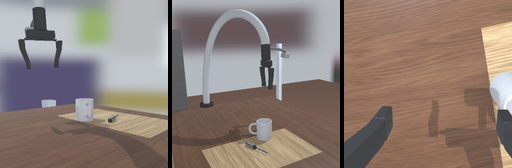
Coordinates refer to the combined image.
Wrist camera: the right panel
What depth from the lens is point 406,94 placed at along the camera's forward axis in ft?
1.27

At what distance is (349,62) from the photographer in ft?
1.19

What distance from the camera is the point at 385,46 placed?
1.132 feet

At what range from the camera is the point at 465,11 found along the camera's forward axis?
0.31m

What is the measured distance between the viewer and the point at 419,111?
0.40 meters
